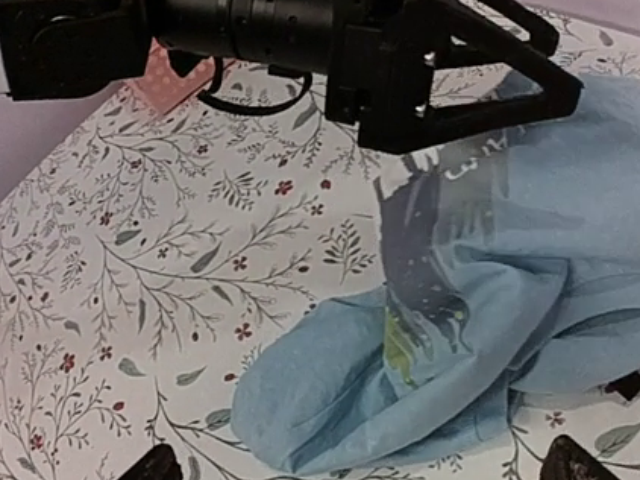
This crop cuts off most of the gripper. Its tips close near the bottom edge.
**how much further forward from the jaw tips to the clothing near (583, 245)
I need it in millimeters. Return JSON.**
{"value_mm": 132}

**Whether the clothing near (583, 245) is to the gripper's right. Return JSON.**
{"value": true}

